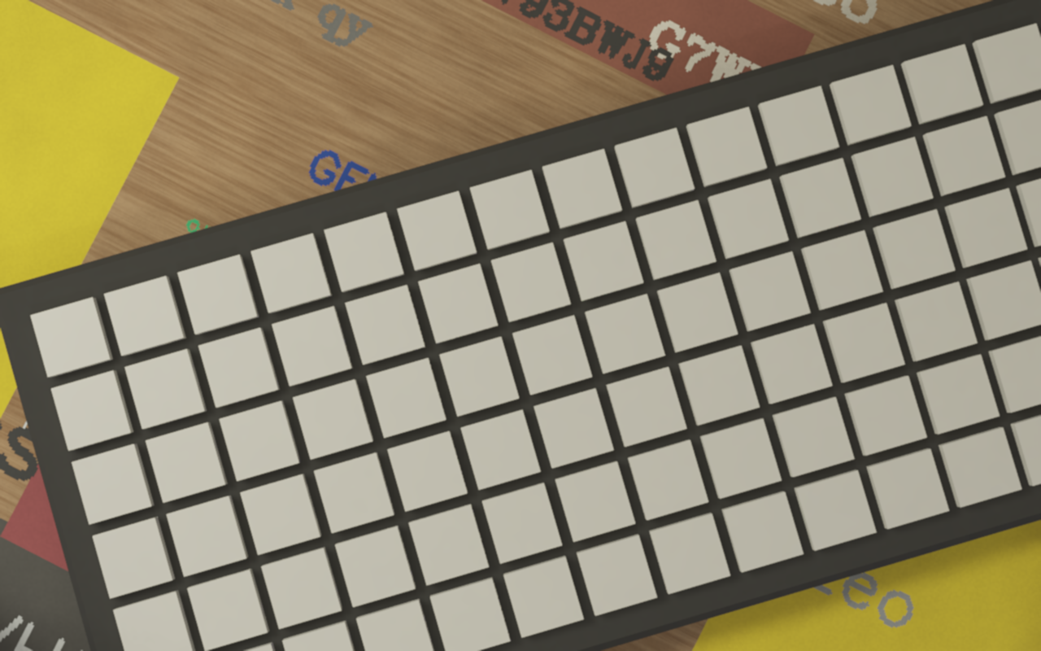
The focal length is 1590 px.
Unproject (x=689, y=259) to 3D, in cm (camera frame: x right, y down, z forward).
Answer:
(4.2, -1.6, 39.8)

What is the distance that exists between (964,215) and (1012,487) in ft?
0.227

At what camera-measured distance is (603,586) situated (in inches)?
15.53

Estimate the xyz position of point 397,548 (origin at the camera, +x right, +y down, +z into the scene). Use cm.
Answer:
(-3.1, 5.5, 39.4)

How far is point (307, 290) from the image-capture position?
1.302ft

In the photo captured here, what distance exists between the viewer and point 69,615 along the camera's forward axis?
1.344 feet

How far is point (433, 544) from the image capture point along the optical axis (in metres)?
0.394

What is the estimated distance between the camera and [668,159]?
39.9cm

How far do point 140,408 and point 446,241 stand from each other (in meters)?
0.087

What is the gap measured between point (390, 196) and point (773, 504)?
0.123m

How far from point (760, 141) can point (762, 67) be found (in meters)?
0.020

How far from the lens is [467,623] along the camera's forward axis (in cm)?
39.4

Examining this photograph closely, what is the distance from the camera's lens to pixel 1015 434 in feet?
1.309

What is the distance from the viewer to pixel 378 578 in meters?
0.394

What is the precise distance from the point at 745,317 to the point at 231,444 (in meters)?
0.132

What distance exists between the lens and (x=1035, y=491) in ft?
1.311

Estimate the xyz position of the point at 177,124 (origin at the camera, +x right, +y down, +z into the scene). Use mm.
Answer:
(-90, -53, 415)

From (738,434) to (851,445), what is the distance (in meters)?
0.029
